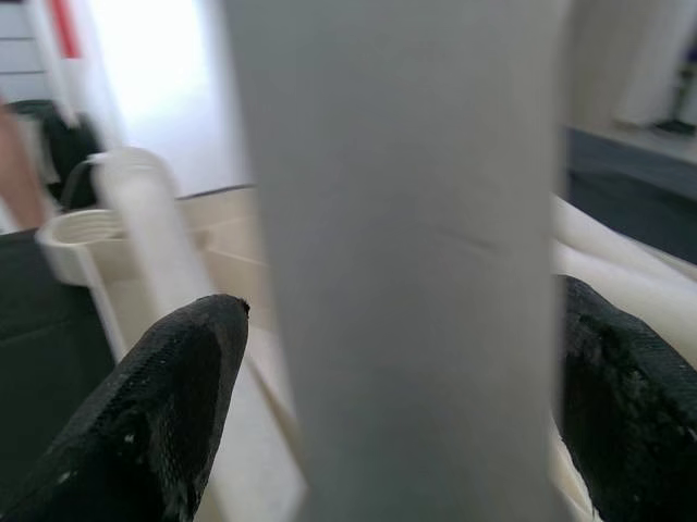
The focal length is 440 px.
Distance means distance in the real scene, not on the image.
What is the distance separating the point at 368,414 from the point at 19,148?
104.1 centimetres

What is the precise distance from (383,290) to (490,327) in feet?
0.06

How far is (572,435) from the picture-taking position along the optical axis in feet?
0.26

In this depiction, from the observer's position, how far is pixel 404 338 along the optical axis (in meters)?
0.06

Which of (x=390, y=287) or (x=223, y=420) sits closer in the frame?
(x=390, y=287)

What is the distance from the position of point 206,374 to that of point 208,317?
1.1 cm

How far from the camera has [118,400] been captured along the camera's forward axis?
6.1cm

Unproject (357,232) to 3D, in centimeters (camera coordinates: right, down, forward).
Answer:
(0.1, -0.3, 6.1)

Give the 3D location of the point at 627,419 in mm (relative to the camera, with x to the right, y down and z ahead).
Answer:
(42, 24, 66)

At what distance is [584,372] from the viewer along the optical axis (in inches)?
2.91

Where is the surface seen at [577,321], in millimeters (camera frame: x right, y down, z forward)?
(40, 11, 76)

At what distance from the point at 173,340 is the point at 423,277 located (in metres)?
0.04

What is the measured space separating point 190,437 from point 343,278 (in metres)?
0.04

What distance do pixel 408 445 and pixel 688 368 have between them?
0.140 feet

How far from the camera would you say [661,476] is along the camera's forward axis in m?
0.06

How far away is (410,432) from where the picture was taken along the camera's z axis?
0.07 m

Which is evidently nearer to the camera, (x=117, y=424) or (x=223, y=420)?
(x=117, y=424)

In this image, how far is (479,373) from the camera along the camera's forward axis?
6.7cm

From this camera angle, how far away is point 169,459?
65 millimetres

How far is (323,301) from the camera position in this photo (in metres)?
0.07
